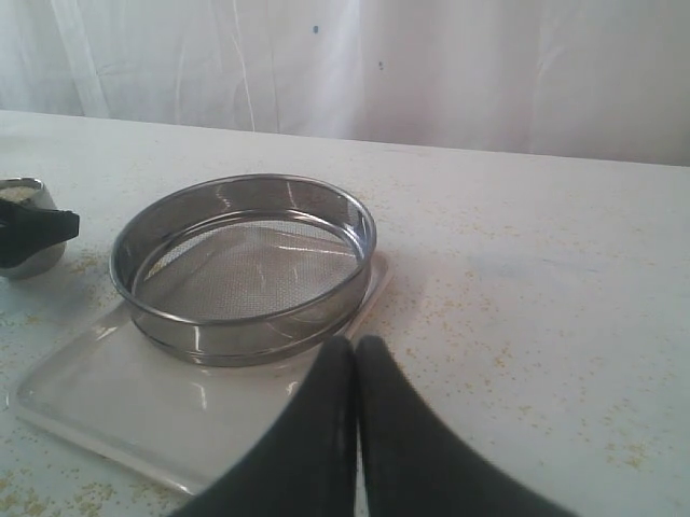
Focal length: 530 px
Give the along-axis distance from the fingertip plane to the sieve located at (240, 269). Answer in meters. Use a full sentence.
Counting only the direction the gripper points, the sieve located at (240, 269) is ahead of the jaw tips by 0.338 meters.
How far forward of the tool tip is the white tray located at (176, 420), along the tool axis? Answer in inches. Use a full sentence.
For the fingertips to be even with the white tray located at (176, 420), the arm must advance 6.8 inches.
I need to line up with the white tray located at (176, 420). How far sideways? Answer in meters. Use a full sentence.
For the fingers to line up with the white tray located at (176, 420), the hand should shift 0.104 meters left.
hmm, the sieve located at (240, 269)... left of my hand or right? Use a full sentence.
Relative to my fingers, the sieve located at (240, 269) is on my left.
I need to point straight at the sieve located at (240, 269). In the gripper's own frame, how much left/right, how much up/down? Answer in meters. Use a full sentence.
The alignment correction needed for the sieve located at (240, 269) in the gripper frame is 0.090 meters left and 0.121 meters down.
